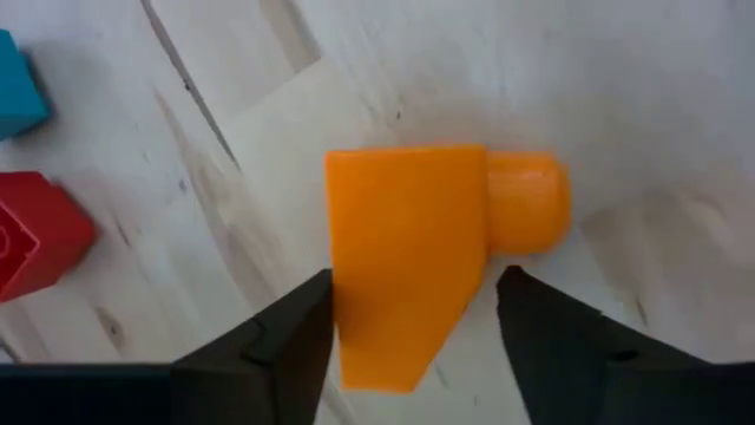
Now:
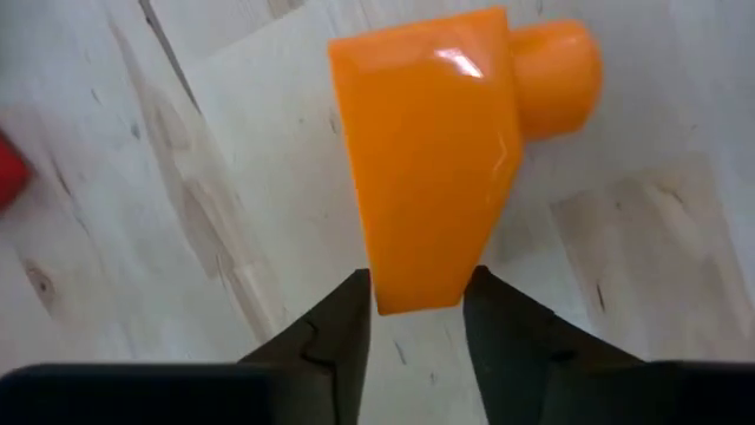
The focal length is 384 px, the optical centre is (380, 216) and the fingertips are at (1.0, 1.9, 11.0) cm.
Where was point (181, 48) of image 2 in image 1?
[218, 114]
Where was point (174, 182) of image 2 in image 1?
[218, 230]
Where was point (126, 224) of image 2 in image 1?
[180, 270]
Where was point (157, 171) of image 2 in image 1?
[203, 220]
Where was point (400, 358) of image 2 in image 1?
[440, 380]
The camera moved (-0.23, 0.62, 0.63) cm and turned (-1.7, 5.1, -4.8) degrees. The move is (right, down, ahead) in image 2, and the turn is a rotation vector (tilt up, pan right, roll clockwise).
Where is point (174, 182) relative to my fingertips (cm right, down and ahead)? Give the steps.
Match in image 1: (218, 230)
Lens distortion: small
Corrected for the turn = (218, 230) rotated by (1.7, -5.1, 4.8) degrees = (176, 203)
Parallax in y = 203 - 182 = 21 px
Pixels from centre = 203 - 216 = -13 px
Depth = (focal length · move down - pixels from centre · move ahead) / parallax = (384 · 0.62 - (-13) · 0.63) / 21 = (238.08 - (-8.19)) / 21 = 246.27 / 21 = 11.7 cm
Right of the camera = (x - centre x) · depth / focal length = (174 - 380) · 11.7 / 384 = -6.3 cm
Down from the camera = (y - centre y) · depth / focal length = (182 - 216) · 11.7 / 384 = -1.0 cm
Offset = (right, down, depth) - fingertips = (-6.3, -1.0, 11.7) - (1.0, 1.9, 11.0) = (-7.3, -2.9, 0.7) cm
Between the fingers? no
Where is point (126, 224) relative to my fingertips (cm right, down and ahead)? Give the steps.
Match in image 1: (180, 270)
Lens distortion: small
Corrected for the turn = (180, 270) rotated by (1.7, -5.1, 4.8) degrees = (131, 242)
Parallax in y = 242 - 224 = 18 px
Pixels from centre = 242 - 216 = 26 px
Depth = (focal length · move down - pixels from centre · move ahead) / parallax = (384 · 0.62 - 26 · 0.63) / 18 = (238.08 - 16.38) / 18 = 221.7 / 18 = 12.3 cm
Right of the camera = (x - centre x) · depth / focal length = (126 - 380) · 12.3 / 384 = -8.1 cm
Down from the camera = (y - centre y) · depth / focal length = (224 - 216) · 12.3 / 384 = 0.3 cm
Offset = (right, down, depth) - fingertips = (-8.1, 0.3, 12.3) - (1.0, 1.9, 11.0) = (-9.1, -1.6, 1.3) cm
Between the fingers? no
